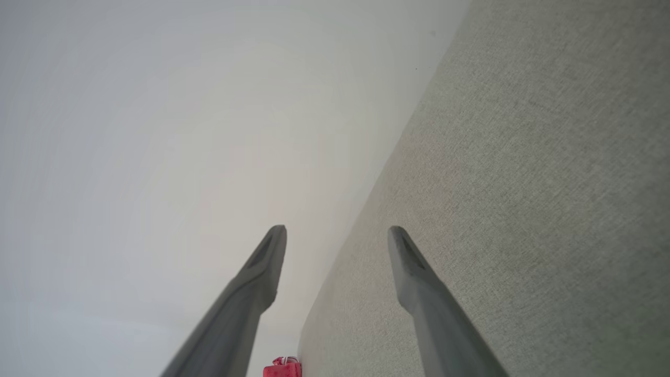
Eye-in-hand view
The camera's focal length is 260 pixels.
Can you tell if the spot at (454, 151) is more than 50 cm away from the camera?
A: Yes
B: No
B
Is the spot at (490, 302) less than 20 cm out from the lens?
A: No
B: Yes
B
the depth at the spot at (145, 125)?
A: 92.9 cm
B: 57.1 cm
B
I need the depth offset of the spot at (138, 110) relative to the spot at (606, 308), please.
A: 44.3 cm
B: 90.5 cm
A
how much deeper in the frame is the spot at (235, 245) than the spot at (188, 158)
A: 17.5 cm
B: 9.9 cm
A
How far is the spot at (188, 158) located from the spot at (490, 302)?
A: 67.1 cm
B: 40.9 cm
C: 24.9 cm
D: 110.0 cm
A
